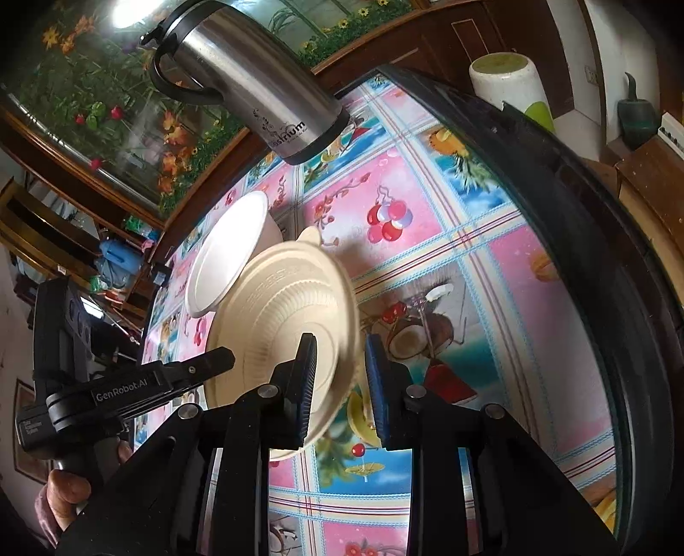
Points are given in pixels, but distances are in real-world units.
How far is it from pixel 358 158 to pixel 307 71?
0.537 feet

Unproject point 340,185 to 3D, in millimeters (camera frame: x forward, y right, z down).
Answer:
(266, 2, -99)

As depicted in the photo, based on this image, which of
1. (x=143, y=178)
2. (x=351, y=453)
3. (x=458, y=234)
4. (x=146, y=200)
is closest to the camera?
(x=351, y=453)

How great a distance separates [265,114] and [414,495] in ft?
1.222

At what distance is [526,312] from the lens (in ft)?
0.365

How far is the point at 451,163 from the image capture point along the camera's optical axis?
185 mm

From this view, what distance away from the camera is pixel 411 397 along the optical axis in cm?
7.7

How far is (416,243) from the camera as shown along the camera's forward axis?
6.89 inches

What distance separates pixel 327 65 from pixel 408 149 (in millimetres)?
945

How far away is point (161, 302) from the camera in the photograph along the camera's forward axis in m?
0.562

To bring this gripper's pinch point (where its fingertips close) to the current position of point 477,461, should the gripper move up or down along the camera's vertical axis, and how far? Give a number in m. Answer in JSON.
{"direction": "down", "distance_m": 0.018}

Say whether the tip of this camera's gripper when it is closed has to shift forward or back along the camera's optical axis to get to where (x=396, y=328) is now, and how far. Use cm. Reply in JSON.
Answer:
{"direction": "forward", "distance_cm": 2.9}

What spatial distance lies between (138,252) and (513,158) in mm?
2020

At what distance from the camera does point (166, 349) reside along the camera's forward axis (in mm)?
406

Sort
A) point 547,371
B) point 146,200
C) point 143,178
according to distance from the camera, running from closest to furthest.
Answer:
point 547,371 → point 143,178 → point 146,200

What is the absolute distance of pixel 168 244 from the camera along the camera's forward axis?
54.77 inches

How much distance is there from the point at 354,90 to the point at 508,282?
42.5cm

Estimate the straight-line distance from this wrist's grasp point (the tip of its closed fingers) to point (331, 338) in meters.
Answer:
0.048

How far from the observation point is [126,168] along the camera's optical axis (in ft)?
3.427

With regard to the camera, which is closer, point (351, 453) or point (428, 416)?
point (428, 416)

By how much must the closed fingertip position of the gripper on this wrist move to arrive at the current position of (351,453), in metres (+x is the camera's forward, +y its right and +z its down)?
(0.007, 0.007, 0.070)

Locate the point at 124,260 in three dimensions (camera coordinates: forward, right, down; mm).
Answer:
(1377, -1483, -134)

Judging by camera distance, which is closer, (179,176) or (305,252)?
(305,252)

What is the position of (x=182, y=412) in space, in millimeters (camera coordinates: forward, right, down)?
(67, -51, 43)

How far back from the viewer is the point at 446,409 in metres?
0.070

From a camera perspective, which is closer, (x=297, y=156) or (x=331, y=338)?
(x=331, y=338)

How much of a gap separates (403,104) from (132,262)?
190.8 centimetres
